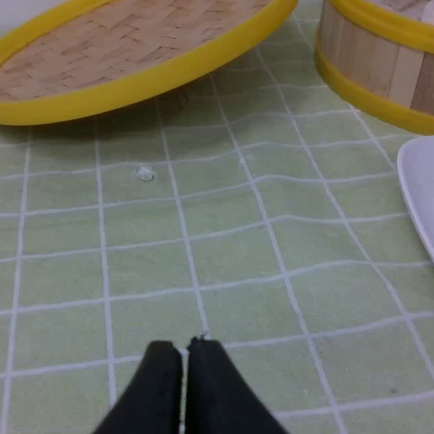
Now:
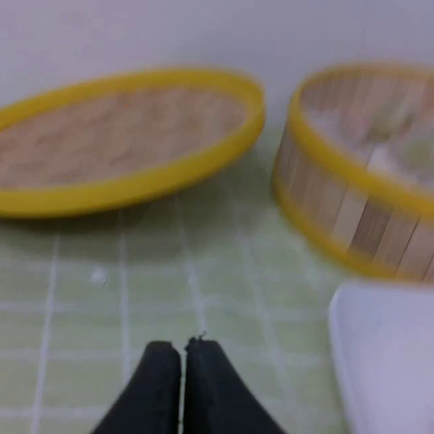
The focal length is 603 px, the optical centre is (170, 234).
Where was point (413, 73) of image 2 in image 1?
out of view
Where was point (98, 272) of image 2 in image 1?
[144, 168]
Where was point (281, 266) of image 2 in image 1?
[335, 138]
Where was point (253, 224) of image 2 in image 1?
[299, 101]
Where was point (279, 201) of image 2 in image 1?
[326, 76]
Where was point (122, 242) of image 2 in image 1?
[166, 137]
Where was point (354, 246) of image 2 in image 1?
[415, 105]
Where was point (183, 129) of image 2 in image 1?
[212, 11]
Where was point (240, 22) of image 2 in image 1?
out of view
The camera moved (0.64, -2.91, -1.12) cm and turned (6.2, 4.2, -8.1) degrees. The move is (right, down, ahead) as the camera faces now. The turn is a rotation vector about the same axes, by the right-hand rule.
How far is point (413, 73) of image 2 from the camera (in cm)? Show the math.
In image 1: out of view, so can't triangulate
Depth by eye ≈ 57.5 cm
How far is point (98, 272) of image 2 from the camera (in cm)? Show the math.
In image 1: (144, 168)
Lens distortion: small
Without the rotation = (144, 168) rotated by (-6.2, -4.2, 8.1) degrees = (105, 227)
Parallax in y = 227 − 272 = -45 px
Pixels from centre = 227 − 234 = -7 px
Depth = (focal length × move down − pixels from centre × move ahead) ÷ parallax = (603 × (-2.91) − (-7) × (-1.12)) ÷ (-45) = (-1754.73 − 7.84) ÷ (-45) = -1762.57 ÷ (-45) = 39.2 cm
